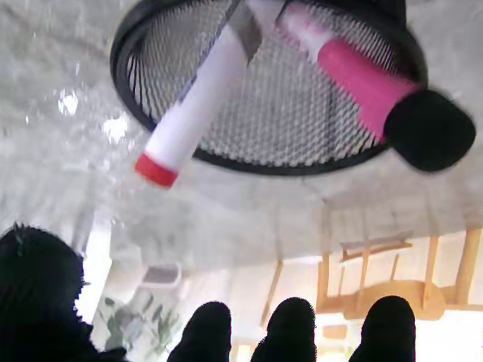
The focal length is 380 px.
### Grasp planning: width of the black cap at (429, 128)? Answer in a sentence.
To fit around the black cap at (429, 128), the fingers should spread 1.8 cm.

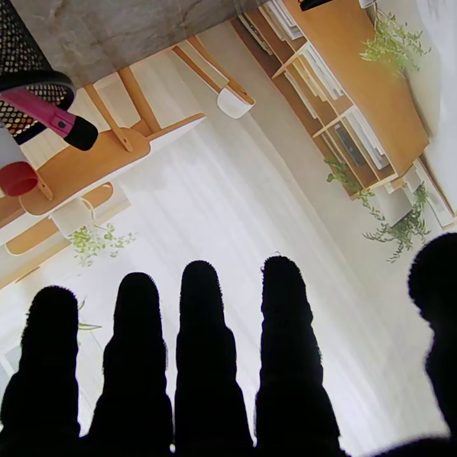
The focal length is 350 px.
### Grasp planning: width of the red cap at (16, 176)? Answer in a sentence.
To fit around the red cap at (16, 176), the fingers should spread 1.3 cm.

